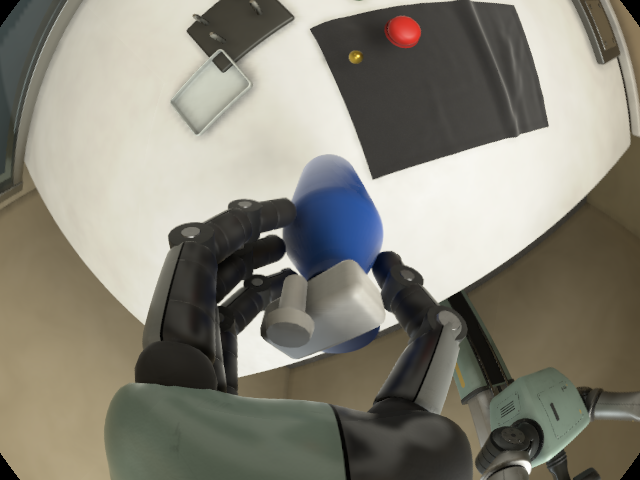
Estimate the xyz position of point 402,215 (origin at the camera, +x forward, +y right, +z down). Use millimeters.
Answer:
(441, 165, -49)

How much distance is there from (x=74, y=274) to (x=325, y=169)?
63.27 inches

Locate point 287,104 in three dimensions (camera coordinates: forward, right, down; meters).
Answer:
(0.345, -0.055, -0.230)

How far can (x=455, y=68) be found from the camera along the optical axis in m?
0.286

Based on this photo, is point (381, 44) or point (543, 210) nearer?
point (381, 44)

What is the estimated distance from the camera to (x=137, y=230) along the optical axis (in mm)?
476

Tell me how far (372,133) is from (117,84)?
1.886 ft

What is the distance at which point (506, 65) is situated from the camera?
0.257 meters

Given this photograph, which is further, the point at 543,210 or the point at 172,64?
the point at 543,210

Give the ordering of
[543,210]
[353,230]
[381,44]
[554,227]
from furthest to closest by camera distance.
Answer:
[554,227] > [543,210] > [381,44] > [353,230]

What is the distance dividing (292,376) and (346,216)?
231.0 cm

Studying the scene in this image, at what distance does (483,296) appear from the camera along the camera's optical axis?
140.5 centimetres

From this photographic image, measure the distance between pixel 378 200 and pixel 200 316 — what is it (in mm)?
416

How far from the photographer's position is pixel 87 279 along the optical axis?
0.878 m

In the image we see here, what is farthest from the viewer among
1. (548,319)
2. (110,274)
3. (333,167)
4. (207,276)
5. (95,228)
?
(548,319)

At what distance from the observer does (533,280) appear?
1.159 meters

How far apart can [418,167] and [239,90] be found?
352mm

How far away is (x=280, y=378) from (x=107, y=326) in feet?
5.109

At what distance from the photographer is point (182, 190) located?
1.392ft

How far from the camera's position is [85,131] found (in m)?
0.332

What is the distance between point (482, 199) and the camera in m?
0.413

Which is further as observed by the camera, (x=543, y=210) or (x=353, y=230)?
(x=543, y=210)

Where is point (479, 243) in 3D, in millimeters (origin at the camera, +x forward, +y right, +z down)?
(467, 384, 8)
